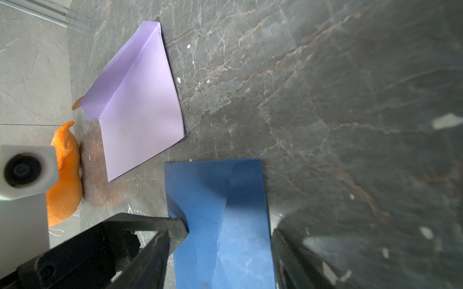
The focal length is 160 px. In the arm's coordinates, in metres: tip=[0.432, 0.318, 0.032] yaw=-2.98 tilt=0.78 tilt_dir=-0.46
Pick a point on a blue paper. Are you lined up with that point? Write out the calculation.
Blue paper: pixel (214, 191)
Spot straight below the gripper: (240, 225)
Error right in the picture ≈ -0.022 m
Error up in the picture ≈ 0.017 m
Picture right, in the arm's axes = (cos(yaw), sin(yaw)) = (cos(-2.98), sin(-2.98)) = (-0.987, -0.161)
Picture up, in the arm's axes = (-sin(yaw), cos(yaw)) = (0.161, -0.987)
Move = error right × picture right + error up × picture up = -0.022 × (-0.987, -0.161) + 0.017 × (0.161, -0.987) = (0.024, -0.013) m
Target = tip + move = (0.432, 0.318) + (0.024, -0.013) = (0.456, 0.305) m
Length of the move = √(0.024² + (-0.013)²) = 0.027 m
Lined up (within 0.02 m)? 0.027 ≥ 0.02, so no
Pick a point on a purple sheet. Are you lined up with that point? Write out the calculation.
Purple sheet: pixel (131, 98)
Spot straight below the gripper: (240, 225)
Error right in the picture ≈ -0.161 m
Error up in the picture ≈ 0.098 m
Picture right, in the arm's axes = (cos(yaw), sin(yaw)) = (cos(-2.98), sin(-2.98)) = (-0.987, -0.161)
Picture up, in the arm's axes = (-sin(yaw), cos(yaw)) = (0.161, -0.987)
Move = error right × picture right + error up × picture up = -0.161 × (-0.987, -0.161) + 0.098 × (0.161, -0.987) = (0.175, -0.071) m
Target = tip + move = (0.432, 0.318) + (0.175, -0.071) = (0.607, 0.247) m
Length of the move = √(0.175² + (-0.071)²) = 0.189 m
Lined up (within 0.02 m)? 0.189 ≥ 0.02, so no
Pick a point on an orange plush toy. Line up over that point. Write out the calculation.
Orange plush toy: pixel (65, 193)
Spot straight below the gripper: (240, 225)
Error right in the picture ≈ -0.430 m
Error up in the picture ≈ -0.063 m, ignoring height (the point only appears above the landing spot because of the viewpoint)
Picture right, in the arm's axes = (cos(yaw), sin(yaw)) = (cos(-2.98), sin(-2.98)) = (-0.987, -0.161)
Picture up, in the arm's axes = (-sin(yaw), cos(yaw)) = (0.161, -0.987)
Move = error right × picture right + error up × picture up = -0.430 × (-0.987, -0.161) + (-0.063) × (0.161, -0.987) = (0.414, 0.131) m
Target = tip + move = (0.432, 0.318) + (0.414, 0.131) = (0.846, 0.449) m
Length of the move = √(0.414² + 0.131²) = 0.434 m
Lined up to begin with (within 0.02 m)? 0.434 ≥ 0.02, so no
